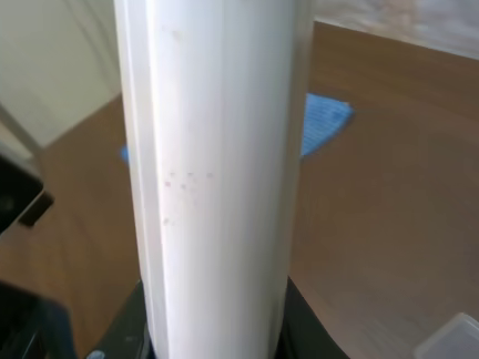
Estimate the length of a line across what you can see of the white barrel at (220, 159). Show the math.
Actual span ≈ 2.8 cm
Endpoints: (130, 159), (297, 159)
Span in pixels = 297 − 130 = 167 px
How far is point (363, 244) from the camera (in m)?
0.405
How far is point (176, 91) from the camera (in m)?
0.050
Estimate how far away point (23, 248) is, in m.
0.603
